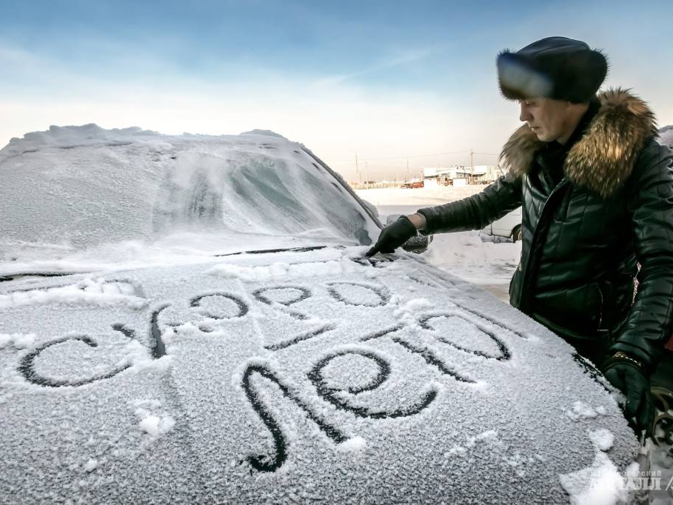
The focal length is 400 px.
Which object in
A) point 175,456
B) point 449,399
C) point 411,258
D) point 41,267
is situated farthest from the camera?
point 411,258

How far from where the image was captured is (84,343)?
1.03 m

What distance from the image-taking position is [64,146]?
2.22 meters

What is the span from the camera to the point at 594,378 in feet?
3.27

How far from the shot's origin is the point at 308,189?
99.1 inches

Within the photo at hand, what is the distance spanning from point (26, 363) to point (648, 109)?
2.04 meters

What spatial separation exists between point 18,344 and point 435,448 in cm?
103

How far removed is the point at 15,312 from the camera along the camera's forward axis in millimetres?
1149

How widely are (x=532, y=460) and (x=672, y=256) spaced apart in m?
0.84

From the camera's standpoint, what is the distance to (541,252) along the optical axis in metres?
1.60

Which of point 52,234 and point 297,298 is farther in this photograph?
point 52,234

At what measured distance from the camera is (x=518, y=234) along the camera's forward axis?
27.4 ft

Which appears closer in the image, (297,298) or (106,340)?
(106,340)

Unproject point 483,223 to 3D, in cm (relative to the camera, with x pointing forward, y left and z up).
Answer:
(201, -73, 14)

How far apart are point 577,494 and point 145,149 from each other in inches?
95.0

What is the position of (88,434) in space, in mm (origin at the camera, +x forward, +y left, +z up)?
(731, 456, -334)

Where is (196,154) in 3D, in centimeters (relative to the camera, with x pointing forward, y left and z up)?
(236, 83, 58)

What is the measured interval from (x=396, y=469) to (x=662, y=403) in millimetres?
1797

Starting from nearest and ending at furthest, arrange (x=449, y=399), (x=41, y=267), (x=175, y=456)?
(x=175, y=456)
(x=449, y=399)
(x=41, y=267)

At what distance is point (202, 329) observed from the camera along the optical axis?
1.10 metres

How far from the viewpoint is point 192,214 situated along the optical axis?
198 cm

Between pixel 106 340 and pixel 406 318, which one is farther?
pixel 406 318

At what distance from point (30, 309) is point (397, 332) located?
1081 mm
